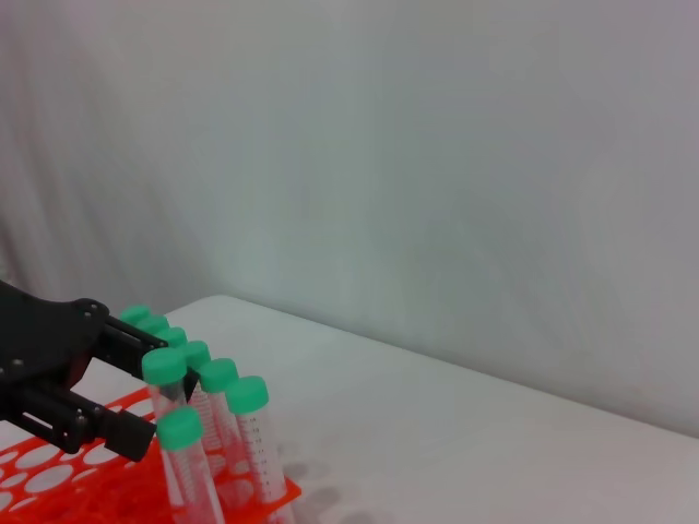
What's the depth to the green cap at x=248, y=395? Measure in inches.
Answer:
Somewhere near 12.8 in.
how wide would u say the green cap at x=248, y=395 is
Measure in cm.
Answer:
I'd put it at 2.0 cm.
